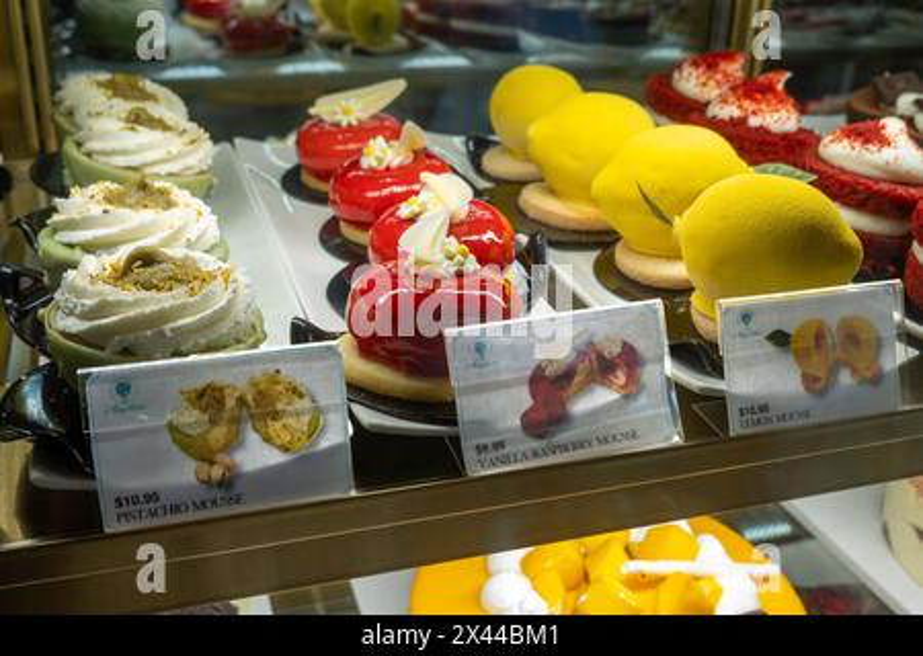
By how much does the camera's distance to the yellow glazed dessert seen at 616,575 exceed its distance to the price label card seen at 218,433? Report lengths in millimeters.
316

depth of the yellow lemon-shaped mousse cake seen at 761,242
Report lengths in millimeters.
656

Tell me if the pistachio mousse cake seen at 148,310 is nearer to the camera than 240 millimetres. Return a boolean.
False

Tell me if the point at 64,536 is farther away than the point at 243,128. Return a boolean.
False

